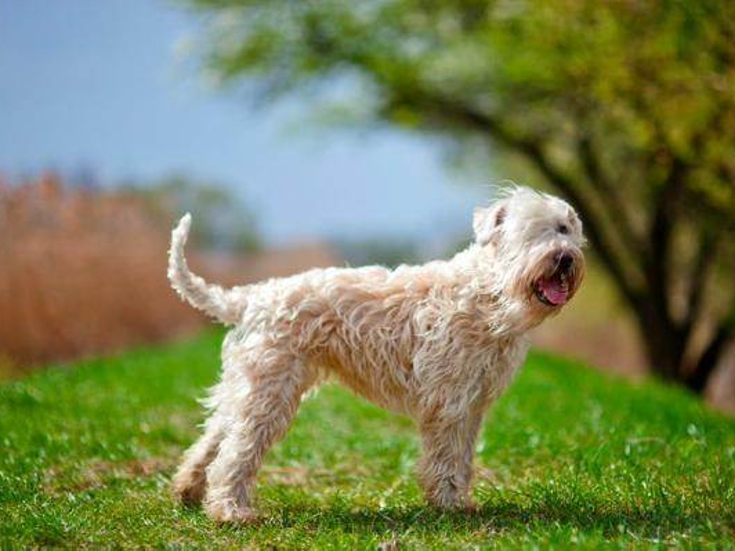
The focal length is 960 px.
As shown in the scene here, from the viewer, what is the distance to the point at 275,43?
15.0 metres

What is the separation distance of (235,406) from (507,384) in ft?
4.75

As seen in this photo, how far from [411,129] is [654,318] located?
4969 millimetres

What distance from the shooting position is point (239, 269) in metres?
23.9

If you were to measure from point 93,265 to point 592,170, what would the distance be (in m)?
7.94

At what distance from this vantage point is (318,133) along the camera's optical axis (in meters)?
16.6

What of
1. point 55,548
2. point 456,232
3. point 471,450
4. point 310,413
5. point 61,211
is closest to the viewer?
point 55,548

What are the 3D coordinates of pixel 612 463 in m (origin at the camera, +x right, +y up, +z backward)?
(1.48, -1.13, -5.78)

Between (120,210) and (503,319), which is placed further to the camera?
(120,210)

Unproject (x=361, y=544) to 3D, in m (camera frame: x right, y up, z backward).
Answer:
(-0.03, -1.22, -4.38)

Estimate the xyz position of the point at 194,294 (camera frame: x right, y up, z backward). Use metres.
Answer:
(-0.96, -0.11, -5.36)

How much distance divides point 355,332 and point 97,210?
1091 cm

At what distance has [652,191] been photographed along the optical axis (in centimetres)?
1491

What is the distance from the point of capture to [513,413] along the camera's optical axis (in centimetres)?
818

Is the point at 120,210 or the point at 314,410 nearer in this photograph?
the point at 314,410

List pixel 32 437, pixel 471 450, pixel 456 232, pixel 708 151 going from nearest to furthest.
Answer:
pixel 471 450 < pixel 32 437 < pixel 708 151 < pixel 456 232

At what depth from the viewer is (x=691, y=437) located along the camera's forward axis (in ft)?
21.4

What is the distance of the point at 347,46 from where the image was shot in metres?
15.0

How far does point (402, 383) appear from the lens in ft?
16.8

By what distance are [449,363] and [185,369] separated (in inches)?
283

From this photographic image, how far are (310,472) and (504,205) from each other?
2.44 m

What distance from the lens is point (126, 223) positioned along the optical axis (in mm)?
15916

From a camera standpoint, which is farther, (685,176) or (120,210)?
(120,210)
